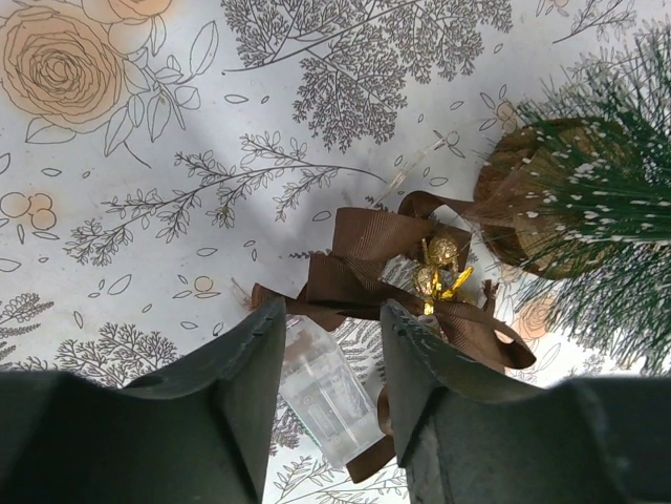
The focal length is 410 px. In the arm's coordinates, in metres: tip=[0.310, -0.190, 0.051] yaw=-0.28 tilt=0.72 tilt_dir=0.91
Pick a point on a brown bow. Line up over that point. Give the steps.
Brown bow: at (343, 288)
Spot straight below the gripper: (327, 304)
Offset right in the picture ≈ 0.005 m
Offset up in the picture ≈ 0.007 m
Picture right, in the arm's axes = (cos(yaw), sin(yaw)) = (cos(-0.28), sin(-0.28)) = (0.961, -0.276)
Picture up, in the arm's axes = (-sin(yaw), cos(yaw)) = (0.276, 0.961)
Move = offset right * picture right + offset up * picture up = 0.005 * (0.961, -0.276) + 0.007 * (0.276, 0.961) = (0.007, 0.005) m
Target = tip + move = (0.310, -0.190) + (0.007, 0.005) = (0.317, -0.185) m
Distance to move = sqrt(0.007^2 + 0.005^2) = 0.009 m
Lined up before moving (within 0.02 m)? 0.009 < 0.02, so yes
